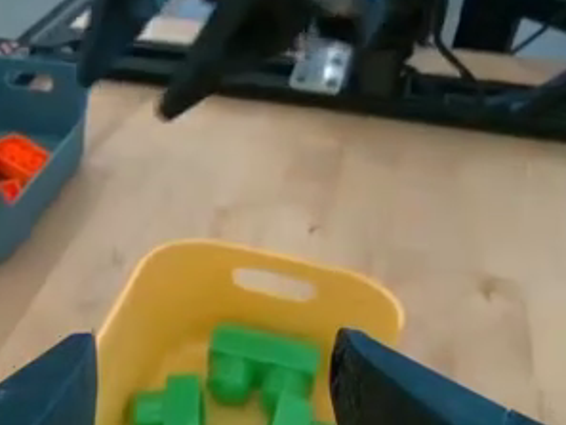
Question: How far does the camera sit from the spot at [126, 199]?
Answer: around 51.4 centimetres

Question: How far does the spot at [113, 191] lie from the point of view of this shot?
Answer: around 51.9 centimetres

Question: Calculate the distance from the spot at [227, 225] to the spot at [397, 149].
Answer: around 19.5 centimetres

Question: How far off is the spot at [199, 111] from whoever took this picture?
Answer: around 63.6 centimetres

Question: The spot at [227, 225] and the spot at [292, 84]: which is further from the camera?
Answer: the spot at [292, 84]

